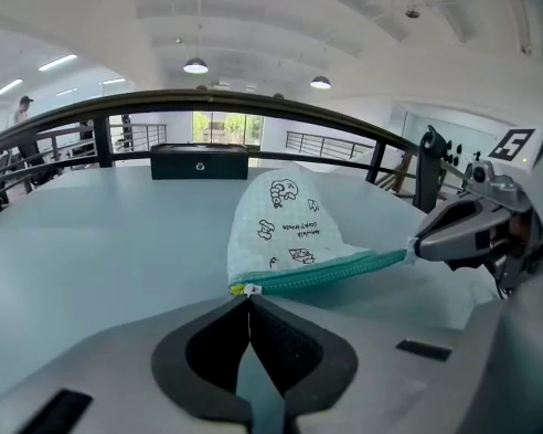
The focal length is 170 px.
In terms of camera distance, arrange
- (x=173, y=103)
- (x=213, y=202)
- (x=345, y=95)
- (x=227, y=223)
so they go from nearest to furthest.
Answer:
(x=227, y=223)
(x=213, y=202)
(x=173, y=103)
(x=345, y=95)

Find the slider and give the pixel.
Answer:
(249,289)

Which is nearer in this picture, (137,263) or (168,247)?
(137,263)

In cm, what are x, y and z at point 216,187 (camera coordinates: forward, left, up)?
(36.2, 12.3, 6.8)

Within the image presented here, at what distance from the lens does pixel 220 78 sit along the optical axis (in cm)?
433.1

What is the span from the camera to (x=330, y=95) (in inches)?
181.75

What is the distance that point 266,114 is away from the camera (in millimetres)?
608

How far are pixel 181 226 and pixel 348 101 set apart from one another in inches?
235.17

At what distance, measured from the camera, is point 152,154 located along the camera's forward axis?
1.059ft

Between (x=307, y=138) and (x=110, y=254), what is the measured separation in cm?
637.0

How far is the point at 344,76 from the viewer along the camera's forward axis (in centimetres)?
398.3

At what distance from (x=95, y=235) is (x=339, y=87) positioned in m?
6.25

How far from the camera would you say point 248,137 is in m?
5.62

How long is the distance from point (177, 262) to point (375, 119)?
18.593 ft

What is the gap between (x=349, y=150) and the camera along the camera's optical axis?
14.695 feet

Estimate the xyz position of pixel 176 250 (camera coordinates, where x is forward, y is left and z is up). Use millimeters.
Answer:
(179, 114, -41)

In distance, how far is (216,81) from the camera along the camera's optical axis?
4377 millimetres

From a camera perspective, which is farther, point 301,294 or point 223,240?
point 223,240
